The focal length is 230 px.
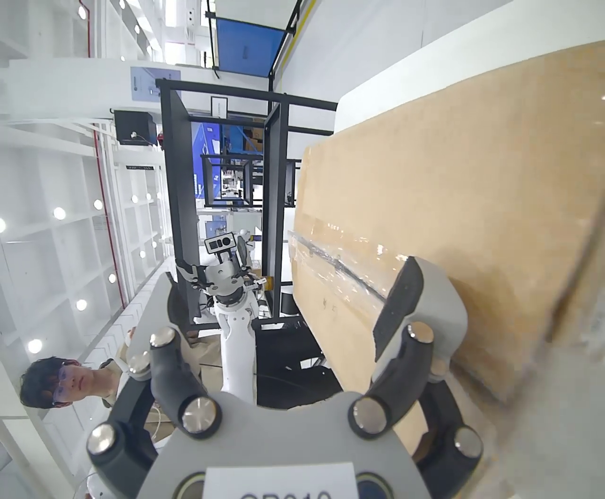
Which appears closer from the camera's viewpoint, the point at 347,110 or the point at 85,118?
the point at 347,110

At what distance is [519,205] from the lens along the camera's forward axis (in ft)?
0.23

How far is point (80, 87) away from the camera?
9.643 feet

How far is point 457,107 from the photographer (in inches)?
3.50

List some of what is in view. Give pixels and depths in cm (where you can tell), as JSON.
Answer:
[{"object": "box", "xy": [448, 188], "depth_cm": 9.6}, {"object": "clear tape", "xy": [341, 270]}]

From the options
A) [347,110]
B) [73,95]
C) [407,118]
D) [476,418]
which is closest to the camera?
[476,418]

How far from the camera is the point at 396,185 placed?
12.8 cm

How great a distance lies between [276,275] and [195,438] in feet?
2.61

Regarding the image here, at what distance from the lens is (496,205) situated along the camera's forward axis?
77 mm

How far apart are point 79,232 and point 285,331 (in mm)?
5093

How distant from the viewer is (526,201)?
6.8cm

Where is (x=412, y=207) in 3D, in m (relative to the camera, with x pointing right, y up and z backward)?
(0.060, 0.022, -0.117)

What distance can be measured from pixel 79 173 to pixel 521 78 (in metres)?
5.92

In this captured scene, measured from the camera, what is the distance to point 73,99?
9.823ft

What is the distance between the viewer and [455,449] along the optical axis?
0.192ft

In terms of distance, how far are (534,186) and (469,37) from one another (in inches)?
12.21

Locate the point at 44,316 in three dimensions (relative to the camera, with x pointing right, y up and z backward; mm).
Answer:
(-3955, -1016, -3378)

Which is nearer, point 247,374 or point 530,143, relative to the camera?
point 530,143
